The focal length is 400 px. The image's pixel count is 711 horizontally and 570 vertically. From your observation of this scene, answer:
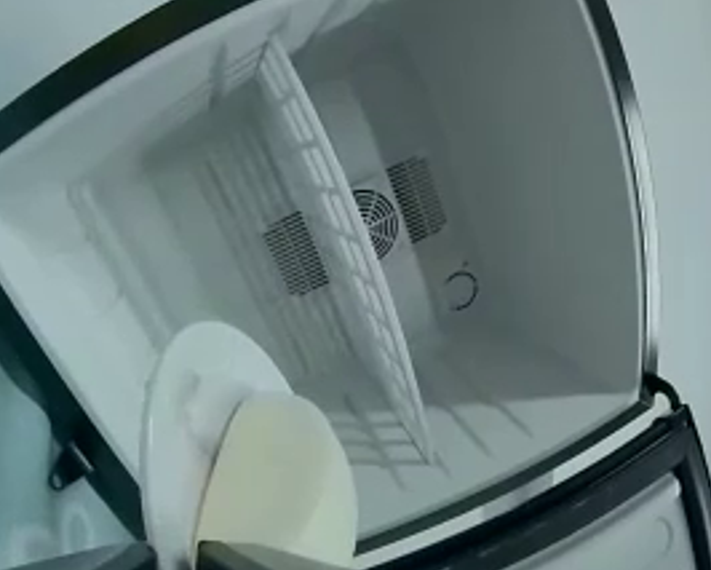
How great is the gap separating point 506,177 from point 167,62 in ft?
1.022

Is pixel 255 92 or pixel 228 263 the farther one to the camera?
pixel 228 263

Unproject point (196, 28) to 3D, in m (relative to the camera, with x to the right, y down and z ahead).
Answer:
(-0.067, -0.130, 0.175)

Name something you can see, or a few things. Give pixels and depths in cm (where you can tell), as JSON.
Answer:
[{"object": "wire shelf", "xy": [327, 274]}, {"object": "open fridge", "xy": [469, 161], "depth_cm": 42.6}]

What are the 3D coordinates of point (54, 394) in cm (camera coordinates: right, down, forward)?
(-18.4, 6.8, 19.8)

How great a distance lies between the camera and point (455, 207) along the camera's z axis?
0.470 m

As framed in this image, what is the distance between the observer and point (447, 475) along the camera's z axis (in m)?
0.329

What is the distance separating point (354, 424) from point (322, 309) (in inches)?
4.99

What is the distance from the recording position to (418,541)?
296 millimetres

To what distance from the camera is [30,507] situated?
0.519 ft

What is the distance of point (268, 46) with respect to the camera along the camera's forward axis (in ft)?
0.758

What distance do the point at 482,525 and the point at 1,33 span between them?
0.692 metres

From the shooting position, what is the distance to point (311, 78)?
383mm

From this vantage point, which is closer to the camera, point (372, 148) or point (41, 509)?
point (41, 509)

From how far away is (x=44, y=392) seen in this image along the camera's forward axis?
196mm

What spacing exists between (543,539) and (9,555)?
35.4 cm

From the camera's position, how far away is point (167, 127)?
0.316m

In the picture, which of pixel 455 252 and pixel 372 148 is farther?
pixel 455 252
